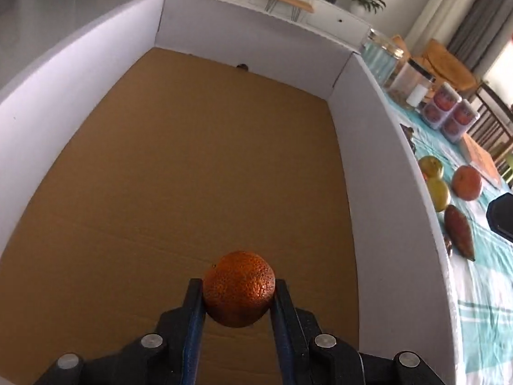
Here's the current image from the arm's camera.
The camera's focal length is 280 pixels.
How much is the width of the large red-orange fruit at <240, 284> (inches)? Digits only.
1.2
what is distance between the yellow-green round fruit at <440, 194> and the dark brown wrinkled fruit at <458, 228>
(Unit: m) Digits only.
0.060
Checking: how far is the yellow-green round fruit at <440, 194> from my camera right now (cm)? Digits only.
31.8
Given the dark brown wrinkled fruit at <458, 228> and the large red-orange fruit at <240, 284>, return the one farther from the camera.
dark brown wrinkled fruit
